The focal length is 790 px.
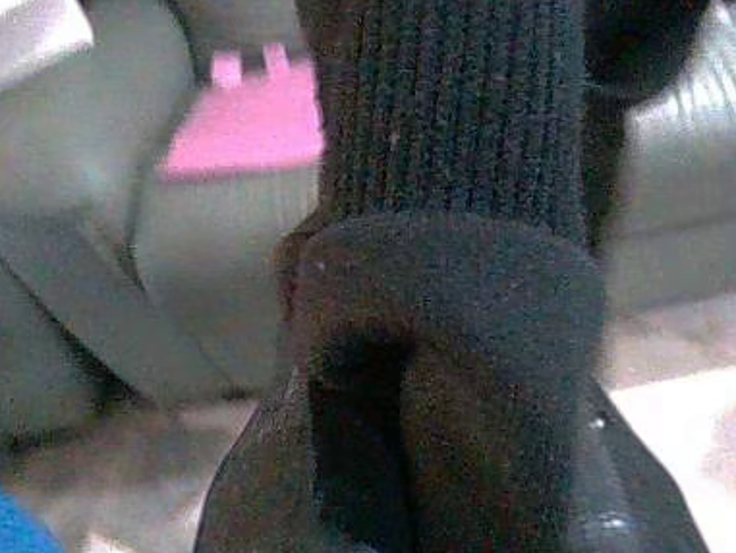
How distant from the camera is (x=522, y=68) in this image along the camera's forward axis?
6.1 centimetres

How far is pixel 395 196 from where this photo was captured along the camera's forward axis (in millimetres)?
63

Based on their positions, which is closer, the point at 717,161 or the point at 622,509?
the point at 622,509

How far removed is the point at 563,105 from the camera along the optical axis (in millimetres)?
63

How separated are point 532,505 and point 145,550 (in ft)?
3.842

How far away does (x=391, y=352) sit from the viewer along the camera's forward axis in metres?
0.063

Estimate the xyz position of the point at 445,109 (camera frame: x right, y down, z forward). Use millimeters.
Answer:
(6, -13, 61)

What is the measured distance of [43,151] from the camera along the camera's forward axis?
0.944 m

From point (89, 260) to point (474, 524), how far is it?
1002 millimetres

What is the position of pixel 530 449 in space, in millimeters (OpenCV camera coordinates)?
(11, 12, 56)

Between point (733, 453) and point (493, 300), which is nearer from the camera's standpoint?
point (493, 300)

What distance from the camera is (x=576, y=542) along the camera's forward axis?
0.059m

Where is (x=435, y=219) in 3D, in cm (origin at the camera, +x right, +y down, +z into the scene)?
(0.5, -0.4, 6.1)

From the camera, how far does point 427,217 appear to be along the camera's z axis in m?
0.061

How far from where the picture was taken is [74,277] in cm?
102.1

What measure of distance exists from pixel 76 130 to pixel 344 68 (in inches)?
39.03

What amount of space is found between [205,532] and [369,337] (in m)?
0.022

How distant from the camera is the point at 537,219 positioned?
0.202 feet

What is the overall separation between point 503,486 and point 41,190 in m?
0.969

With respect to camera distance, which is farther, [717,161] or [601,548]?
[717,161]

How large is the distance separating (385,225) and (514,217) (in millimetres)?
10
